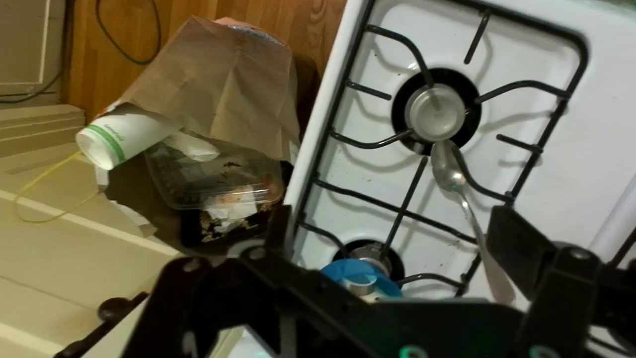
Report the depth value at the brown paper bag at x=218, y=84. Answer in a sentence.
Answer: By my estimate, the brown paper bag at x=218, y=84 is 58.0 cm from the camera.
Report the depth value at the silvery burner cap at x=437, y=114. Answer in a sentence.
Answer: By my estimate, the silvery burner cap at x=437, y=114 is 41.2 cm from the camera.
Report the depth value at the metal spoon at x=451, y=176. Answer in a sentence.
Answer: By my estimate, the metal spoon at x=451, y=176 is 40.9 cm from the camera.
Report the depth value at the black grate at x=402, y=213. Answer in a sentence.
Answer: By my estimate, the black grate at x=402, y=213 is 42.1 cm from the camera.
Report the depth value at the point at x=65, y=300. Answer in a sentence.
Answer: By my estimate, the point at x=65, y=300 is 73.8 cm from the camera.
